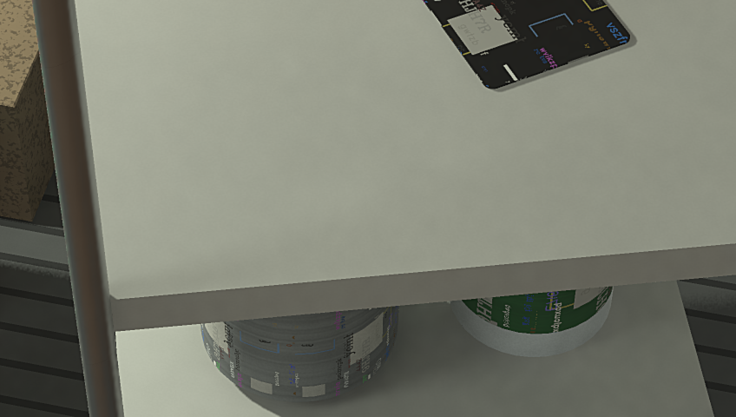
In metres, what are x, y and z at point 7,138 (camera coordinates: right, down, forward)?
(-0.187, -0.036, 1.169)

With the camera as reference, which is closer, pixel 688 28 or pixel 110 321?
pixel 110 321

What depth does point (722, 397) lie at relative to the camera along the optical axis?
114.7 cm

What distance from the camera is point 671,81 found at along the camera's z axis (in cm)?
72.9

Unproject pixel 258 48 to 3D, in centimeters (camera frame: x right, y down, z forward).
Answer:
(-3.6, -5.2, 73.7)

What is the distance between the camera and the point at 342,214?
690 millimetres

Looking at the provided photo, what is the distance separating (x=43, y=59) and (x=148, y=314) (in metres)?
0.115

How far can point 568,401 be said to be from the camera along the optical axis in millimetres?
885

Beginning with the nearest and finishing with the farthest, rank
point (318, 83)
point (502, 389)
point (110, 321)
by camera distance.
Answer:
point (110, 321) < point (318, 83) < point (502, 389)

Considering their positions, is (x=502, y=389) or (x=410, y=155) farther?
(x=502, y=389)

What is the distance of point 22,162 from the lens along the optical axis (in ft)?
3.873

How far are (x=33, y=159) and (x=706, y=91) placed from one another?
55.2 centimetres

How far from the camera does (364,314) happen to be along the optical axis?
85.0 cm

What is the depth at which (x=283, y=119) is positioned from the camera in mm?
716

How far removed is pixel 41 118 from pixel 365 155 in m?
0.524

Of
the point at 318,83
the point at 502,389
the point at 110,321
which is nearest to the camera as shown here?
the point at 110,321

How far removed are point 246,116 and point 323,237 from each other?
5.6 centimetres

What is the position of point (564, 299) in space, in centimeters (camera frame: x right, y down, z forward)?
(7.6, 3.5, 87.4)

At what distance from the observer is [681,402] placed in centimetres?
88.6

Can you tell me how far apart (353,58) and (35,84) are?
1.558 ft

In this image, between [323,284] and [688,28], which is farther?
[688,28]

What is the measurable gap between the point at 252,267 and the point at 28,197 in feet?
1.791

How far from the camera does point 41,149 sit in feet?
3.969
